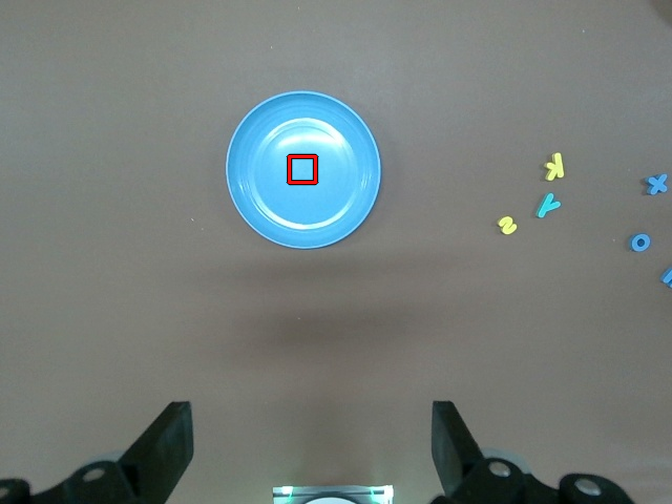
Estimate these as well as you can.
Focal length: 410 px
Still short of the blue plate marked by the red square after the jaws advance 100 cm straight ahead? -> no
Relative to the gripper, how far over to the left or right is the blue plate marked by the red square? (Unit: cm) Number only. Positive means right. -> -3.8
